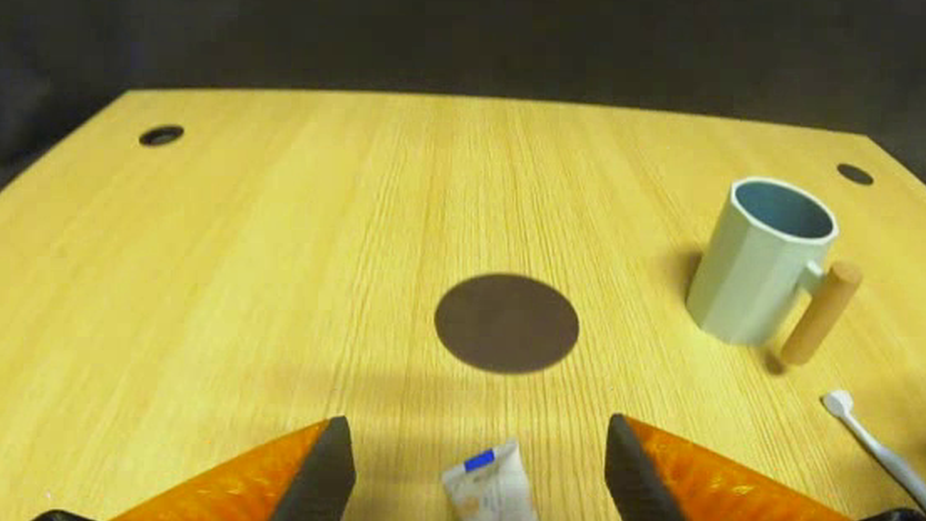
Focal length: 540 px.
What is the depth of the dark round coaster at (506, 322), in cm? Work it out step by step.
True size ≈ 8.9 cm
Opposite edges: (434, 324), (578, 324)
Apparent size = 578 − 434 = 144 px
Distance = focal length × true size / apparent size = 540 × 8.9 / 144 = 33.4 cm
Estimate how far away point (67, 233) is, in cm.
34.9
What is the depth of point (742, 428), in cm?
25.4
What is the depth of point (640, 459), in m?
0.112
